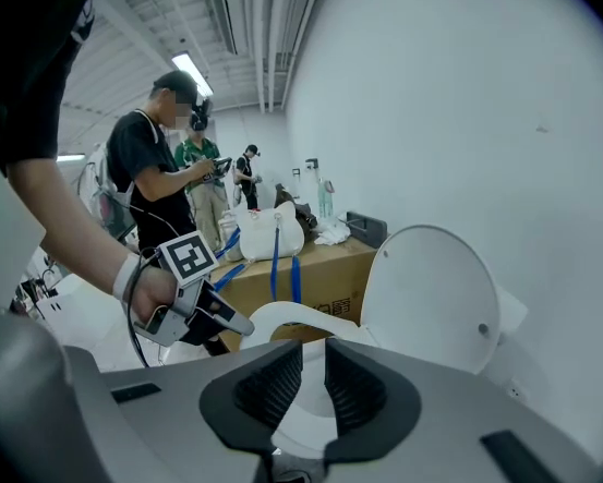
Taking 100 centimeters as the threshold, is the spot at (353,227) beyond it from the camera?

no

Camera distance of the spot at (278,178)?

roughly 354.0 centimeters

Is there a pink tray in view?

no

